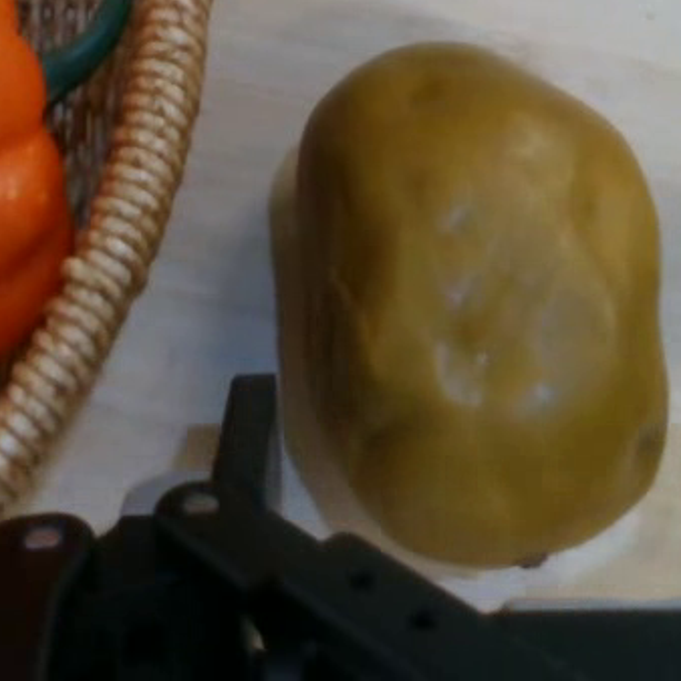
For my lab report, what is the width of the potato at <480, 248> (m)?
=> Approximately 0.06m.
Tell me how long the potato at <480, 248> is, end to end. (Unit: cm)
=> My estimate is 9cm.
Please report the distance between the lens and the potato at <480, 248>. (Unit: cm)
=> 20cm or so.
